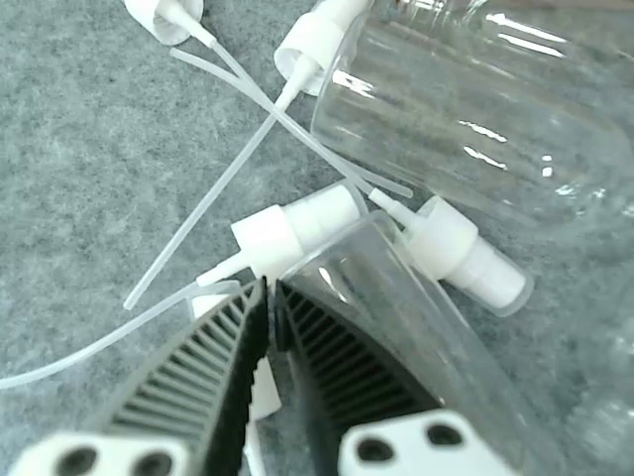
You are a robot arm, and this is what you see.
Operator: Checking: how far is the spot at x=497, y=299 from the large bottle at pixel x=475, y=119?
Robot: Roughly 5.4 cm.
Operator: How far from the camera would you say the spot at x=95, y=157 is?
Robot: The depth is 14.6 cm.
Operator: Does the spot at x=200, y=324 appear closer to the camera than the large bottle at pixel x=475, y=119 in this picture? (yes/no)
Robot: yes
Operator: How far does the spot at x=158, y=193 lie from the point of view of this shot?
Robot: Maybe 14.4 cm.
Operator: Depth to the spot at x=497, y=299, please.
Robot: Close to 13.5 cm.
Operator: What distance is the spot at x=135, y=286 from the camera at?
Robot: Roughly 13.9 cm.
